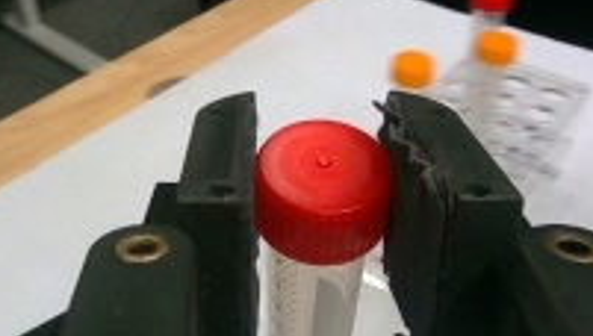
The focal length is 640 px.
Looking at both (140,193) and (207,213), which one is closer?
(207,213)

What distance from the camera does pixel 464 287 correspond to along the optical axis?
7.7 cm

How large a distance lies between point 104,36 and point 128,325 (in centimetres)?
191.5

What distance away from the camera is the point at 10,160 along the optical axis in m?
0.475

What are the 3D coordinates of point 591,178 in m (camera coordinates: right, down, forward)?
(0.196, 0.006, 0.439)

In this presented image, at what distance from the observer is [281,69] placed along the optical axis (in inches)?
21.41

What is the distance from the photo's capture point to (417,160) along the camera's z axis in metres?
0.083

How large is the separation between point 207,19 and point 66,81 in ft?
3.699

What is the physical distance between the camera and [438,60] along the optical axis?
55.7cm

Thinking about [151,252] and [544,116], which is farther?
[544,116]

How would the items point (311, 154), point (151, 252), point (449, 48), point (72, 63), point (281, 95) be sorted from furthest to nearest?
point (72, 63) > point (449, 48) > point (281, 95) > point (311, 154) > point (151, 252)

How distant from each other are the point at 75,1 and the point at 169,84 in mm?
1663

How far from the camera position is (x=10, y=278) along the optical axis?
14.31 inches

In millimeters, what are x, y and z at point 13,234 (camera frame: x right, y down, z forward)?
(-176, 41, 390)

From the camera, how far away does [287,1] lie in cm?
68.8

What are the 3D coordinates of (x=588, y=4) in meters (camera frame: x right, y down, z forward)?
(0.429, -0.243, 0.954)

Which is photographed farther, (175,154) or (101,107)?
(101,107)

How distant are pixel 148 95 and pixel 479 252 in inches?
19.62

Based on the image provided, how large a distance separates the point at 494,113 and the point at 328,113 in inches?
6.09

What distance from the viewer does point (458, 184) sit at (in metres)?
0.075

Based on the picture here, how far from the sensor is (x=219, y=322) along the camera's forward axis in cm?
7.9

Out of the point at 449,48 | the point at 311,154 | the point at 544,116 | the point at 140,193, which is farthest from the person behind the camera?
the point at 449,48

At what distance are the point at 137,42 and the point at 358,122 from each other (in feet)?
4.797
